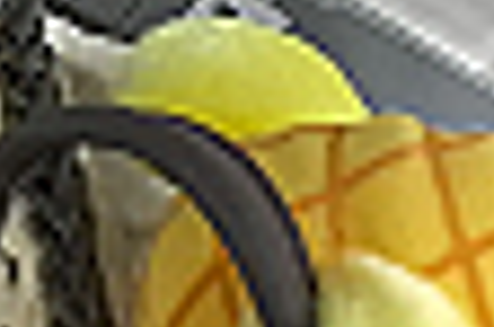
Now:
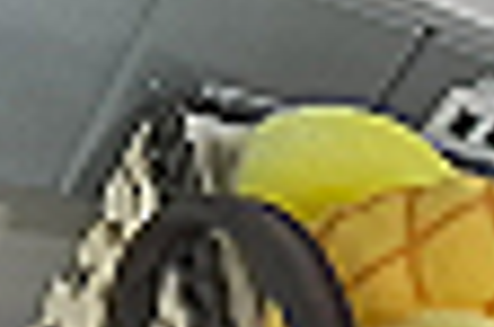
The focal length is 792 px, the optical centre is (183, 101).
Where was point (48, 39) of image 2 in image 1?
out of view
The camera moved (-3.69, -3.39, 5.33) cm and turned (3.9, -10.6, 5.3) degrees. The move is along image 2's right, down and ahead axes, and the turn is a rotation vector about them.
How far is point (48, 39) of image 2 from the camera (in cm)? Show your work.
Match in image 1: out of view, so can't triangulate
Estimated depth ≈ 28.4 cm
